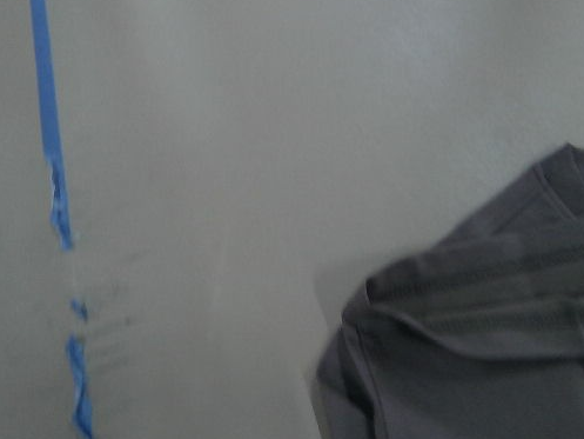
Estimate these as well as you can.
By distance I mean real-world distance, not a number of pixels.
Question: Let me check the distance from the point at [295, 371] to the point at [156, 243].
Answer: 3.9 inches.

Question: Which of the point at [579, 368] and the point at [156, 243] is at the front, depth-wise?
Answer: The point at [579, 368].

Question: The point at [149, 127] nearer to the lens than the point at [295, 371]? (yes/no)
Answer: No.

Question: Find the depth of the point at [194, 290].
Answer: 10.9 inches.

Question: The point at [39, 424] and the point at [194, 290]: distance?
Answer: 3.7 inches.

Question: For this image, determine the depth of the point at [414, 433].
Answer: 9.6 inches.

